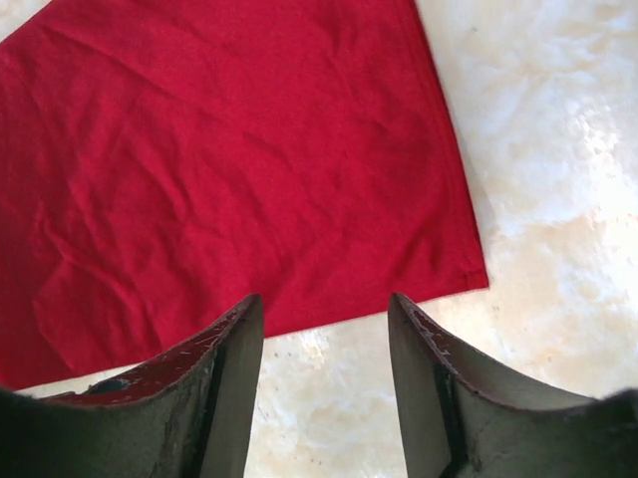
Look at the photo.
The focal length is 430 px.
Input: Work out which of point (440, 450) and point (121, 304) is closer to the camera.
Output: Point (440, 450)
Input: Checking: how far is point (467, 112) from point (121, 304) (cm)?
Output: 26.8 centimetres
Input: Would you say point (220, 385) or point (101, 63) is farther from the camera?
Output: Point (101, 63)
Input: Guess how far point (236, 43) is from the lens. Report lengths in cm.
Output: 23.3 centimetres
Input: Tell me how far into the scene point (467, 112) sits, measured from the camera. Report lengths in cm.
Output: 19.7 centimetres
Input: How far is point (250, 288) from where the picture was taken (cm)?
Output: 27.2 centimetres
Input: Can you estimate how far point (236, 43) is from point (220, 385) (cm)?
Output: 20.0 centimetres
